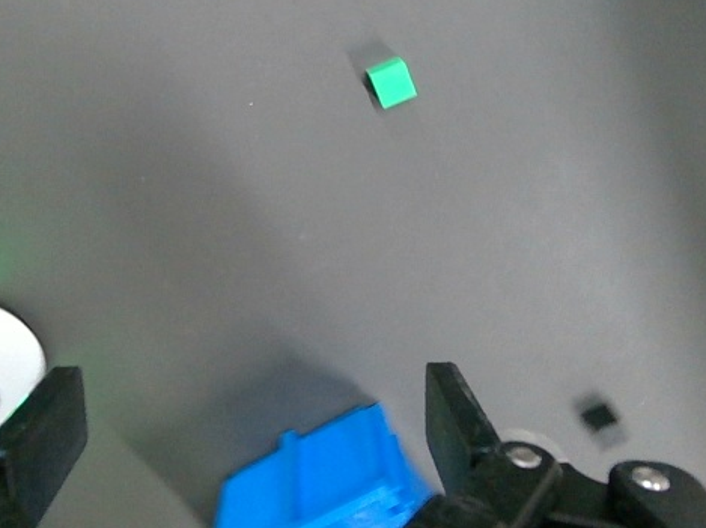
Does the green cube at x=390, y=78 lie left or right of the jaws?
Right
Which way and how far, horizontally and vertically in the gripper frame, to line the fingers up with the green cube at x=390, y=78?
0.103 metres right, 0.126 metres up
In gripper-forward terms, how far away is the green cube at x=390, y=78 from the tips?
0.410 metres
